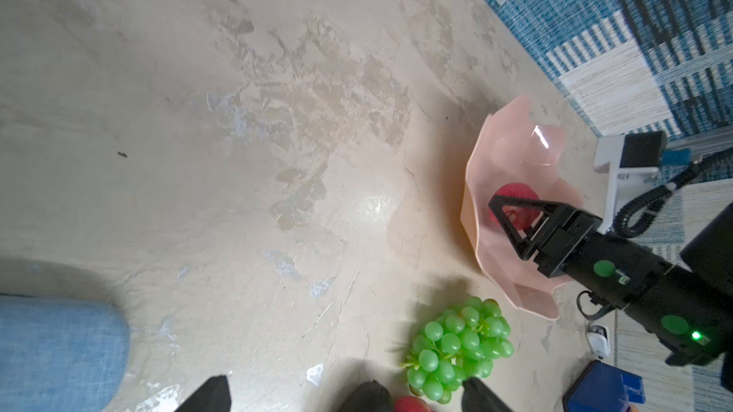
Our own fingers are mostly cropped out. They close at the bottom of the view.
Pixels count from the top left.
If I wanted my jaws lined up with the red strawberry, how far would I slide sideways?

Seen from the wrist camera, the red strawberry is offset from the fingertips by 21.7 centimetres to the right.

How far forward must the end effector still travel before its fingertips come level with the red strawberry?

Along where the gripper points, the separation between its tips and the red strawberry is 26.2 centimetres.

Estimate how much forward motion is left before the fingertips draw even with the green grapes.

Looking down the gripper's axis, the fingertips are behind the green grapes by 13.4 centimetres.

how far sideways is the green grapes from the tool tip

The lateral move that lines the hand up with the green grapes is 11.1 centimetres to the right.

